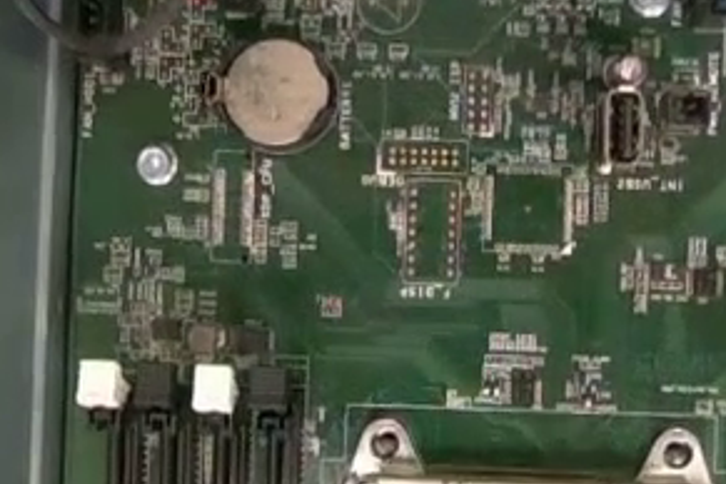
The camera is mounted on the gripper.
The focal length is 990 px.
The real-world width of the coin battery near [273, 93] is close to 20 millimeters.
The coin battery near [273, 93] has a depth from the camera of 186 millimeters.
